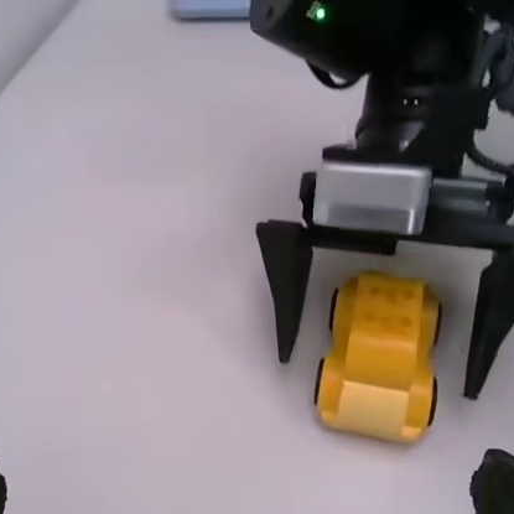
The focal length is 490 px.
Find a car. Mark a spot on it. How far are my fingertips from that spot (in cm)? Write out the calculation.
Where the fingertips would meet: at (233, 477), depth ~ 9.5 cm
Car: at (378, 359), depth ~ 23.9 cm
Ahead = object depth - fingertip depth = 23.9 - 9.5 = 14.4 cm
Right of the fingertips ~ 7.2 cm
Down from the fingertips ~ -0.6 cm
Total distance = sqrt(ahead**2 + right**2 + down**2) = sqrt(14.4**2 + 7.2**2 + (-0.6)**2) = 16.1 cm
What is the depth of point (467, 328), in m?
0.286
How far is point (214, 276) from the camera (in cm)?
33.8
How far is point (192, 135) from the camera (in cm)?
42.6
